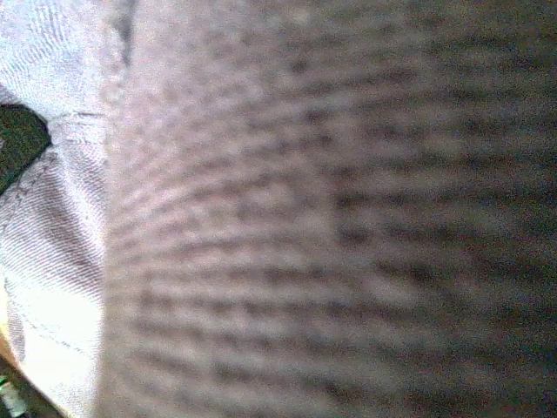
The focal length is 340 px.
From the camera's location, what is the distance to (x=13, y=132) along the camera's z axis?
137 mm

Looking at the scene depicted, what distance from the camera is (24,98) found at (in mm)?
144

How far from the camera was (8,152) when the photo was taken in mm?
135

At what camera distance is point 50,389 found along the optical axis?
261mm
